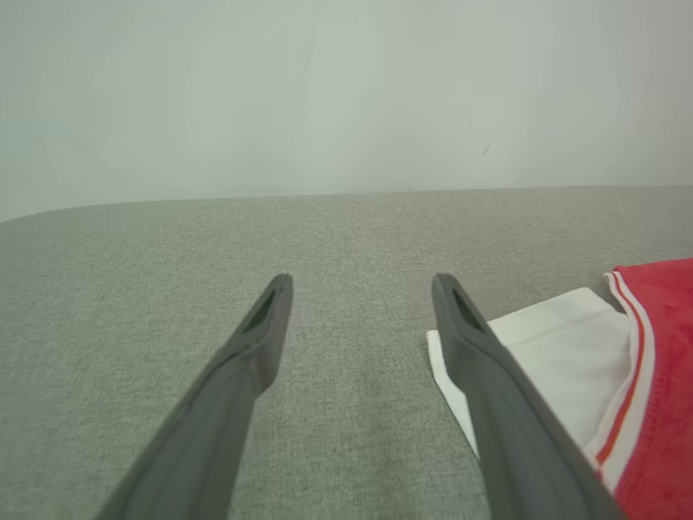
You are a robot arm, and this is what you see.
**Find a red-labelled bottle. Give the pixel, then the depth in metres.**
I can't see the red-labelled bottle here.

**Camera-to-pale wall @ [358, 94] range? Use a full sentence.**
The camera sees the pale wall @ [358, 94] at a depth of 0.449m.

